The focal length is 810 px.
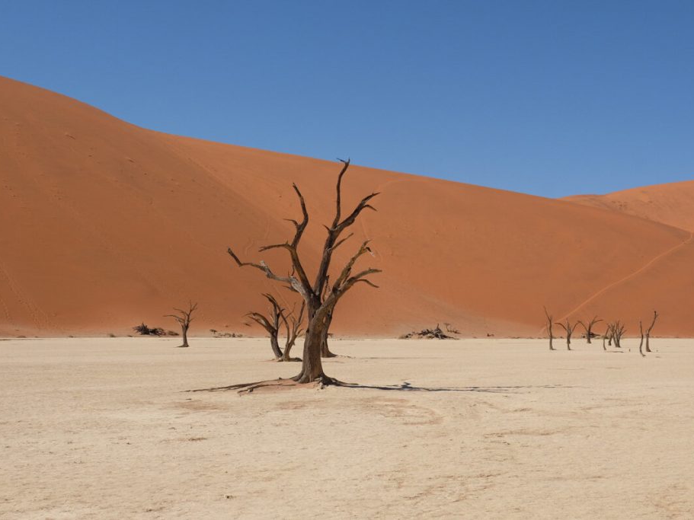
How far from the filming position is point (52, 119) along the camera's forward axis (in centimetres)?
5482

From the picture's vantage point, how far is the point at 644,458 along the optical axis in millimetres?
7023

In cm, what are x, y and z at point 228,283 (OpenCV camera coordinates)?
(-677, 136, 4646)

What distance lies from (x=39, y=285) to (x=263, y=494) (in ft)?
120

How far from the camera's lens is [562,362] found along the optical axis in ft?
71.7

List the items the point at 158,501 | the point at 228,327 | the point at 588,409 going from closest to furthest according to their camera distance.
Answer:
the point at 158,501 < the point at 588,409 < the point at 228,327

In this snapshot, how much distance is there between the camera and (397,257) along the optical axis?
5852 cm

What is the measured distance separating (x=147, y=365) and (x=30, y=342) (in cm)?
1360

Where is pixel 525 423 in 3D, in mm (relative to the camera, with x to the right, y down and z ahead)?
(2029, 1864, 9204)

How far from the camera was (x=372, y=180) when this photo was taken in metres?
72.7

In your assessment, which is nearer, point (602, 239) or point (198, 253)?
point (198, 253)

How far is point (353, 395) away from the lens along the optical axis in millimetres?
12273

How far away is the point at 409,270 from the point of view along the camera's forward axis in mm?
57173

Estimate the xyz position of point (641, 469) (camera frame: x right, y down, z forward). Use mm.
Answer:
(2383, 1698, 6551)

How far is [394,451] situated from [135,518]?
2980mm

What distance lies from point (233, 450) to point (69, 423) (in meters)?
2.61

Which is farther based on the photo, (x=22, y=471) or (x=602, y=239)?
(x=602, y=239)

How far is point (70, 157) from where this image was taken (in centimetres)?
5059

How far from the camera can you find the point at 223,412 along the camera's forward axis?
10.3 m

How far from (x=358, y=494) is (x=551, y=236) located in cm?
6198

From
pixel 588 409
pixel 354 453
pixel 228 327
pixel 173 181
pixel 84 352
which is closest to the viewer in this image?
pixel 354 453

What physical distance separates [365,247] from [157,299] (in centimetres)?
3001
